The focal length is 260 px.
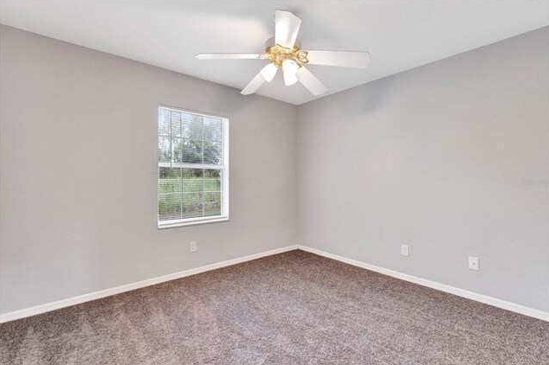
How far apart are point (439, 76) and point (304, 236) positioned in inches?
108

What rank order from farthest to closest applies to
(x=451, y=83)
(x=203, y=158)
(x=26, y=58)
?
(x=203, y=158) > (x=451, y=83) > (x=26, y=58)

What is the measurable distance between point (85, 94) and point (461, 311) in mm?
3869

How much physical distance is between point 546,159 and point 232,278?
122 inches

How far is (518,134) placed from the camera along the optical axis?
2223mm

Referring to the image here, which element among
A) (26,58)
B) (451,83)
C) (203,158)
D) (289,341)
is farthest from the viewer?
(203,158)

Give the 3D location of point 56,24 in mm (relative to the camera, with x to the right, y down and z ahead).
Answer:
(-1749, -1269, 2101)

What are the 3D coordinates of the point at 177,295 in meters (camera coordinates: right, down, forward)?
(-0.95, 1.11, 2.57)

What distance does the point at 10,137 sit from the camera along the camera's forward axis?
2113 millimetres

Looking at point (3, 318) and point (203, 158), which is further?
point (203, 158)

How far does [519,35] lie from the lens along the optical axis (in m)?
2.21

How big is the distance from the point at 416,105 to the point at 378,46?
85 cm

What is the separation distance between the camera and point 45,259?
2250 millimetres

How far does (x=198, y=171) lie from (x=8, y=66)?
186 cm

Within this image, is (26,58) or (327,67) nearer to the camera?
(26,58)

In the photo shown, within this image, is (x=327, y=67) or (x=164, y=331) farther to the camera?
(x=327, y=67)

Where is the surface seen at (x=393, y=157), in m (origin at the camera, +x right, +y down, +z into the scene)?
(1.40, -0.29, 3.08)

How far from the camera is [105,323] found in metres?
2.05

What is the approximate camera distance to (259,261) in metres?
3.62

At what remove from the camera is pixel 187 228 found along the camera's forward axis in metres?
3.10

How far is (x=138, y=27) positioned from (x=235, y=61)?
91 centimetres

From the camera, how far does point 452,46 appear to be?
7.89 ft

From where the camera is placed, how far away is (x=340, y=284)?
2853 mm
